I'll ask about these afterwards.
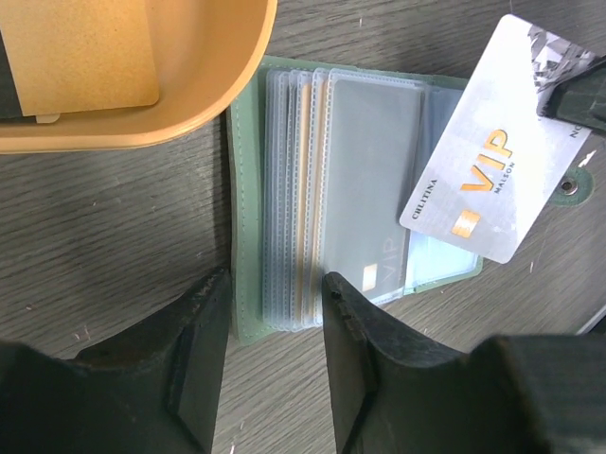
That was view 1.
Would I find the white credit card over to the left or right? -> Right.
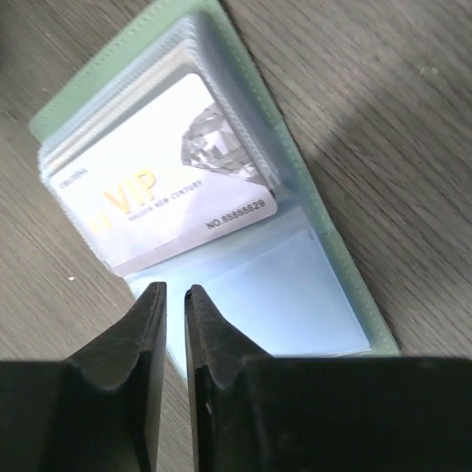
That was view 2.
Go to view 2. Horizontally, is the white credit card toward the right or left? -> Left.
